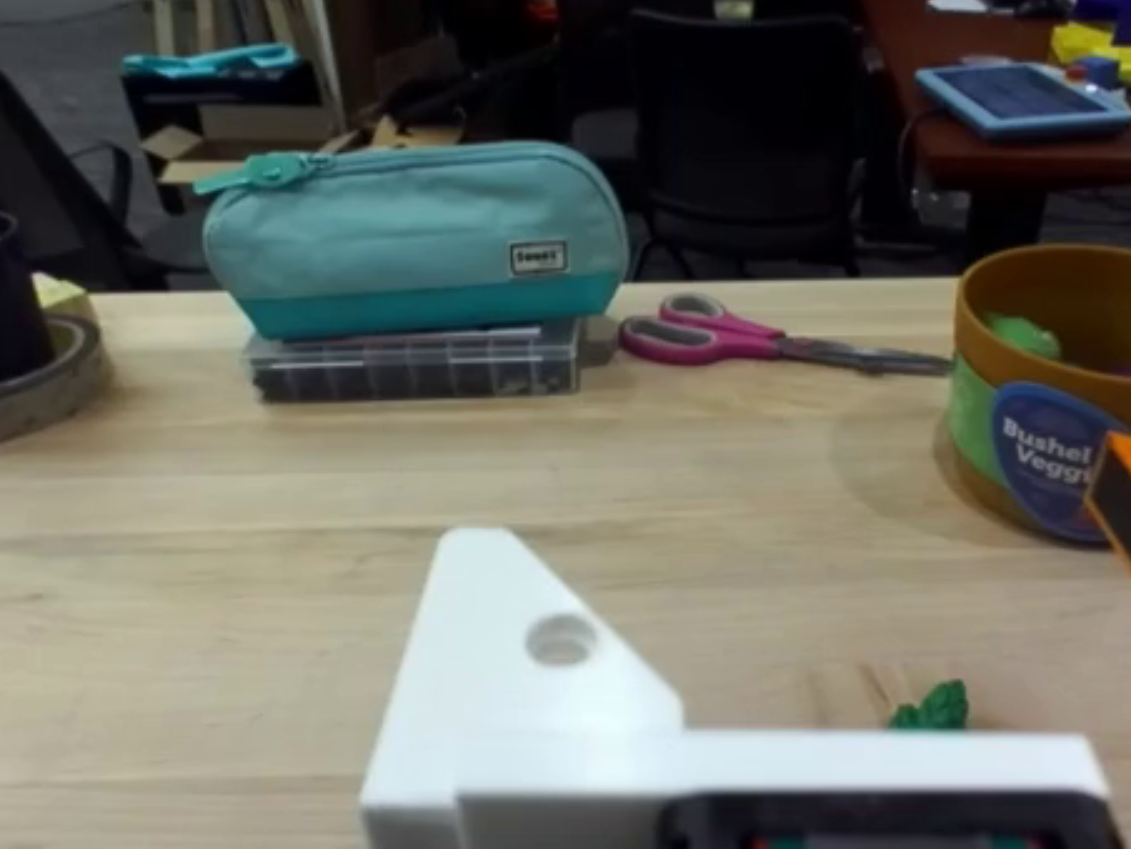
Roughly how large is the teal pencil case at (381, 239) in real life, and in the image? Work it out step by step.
True span ≈ 24.4 cm
Edges: (205, 252), (622, 222)
Apparent span = sqrt((622 - 205)^2 + (252 - 222)^2) = 418 px
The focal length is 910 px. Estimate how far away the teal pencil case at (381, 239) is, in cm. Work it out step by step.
Depth = focal length * true span / apparent span = 910 * 24.4 / 418 = 53.1 cm
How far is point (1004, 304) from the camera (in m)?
0.485
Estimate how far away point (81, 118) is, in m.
3.210
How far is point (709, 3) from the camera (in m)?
2.512
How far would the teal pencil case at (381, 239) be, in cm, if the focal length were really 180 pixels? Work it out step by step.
Depth = focal length * true span / apparent span = 180 * 24.4 / 418 = 10.5 cm
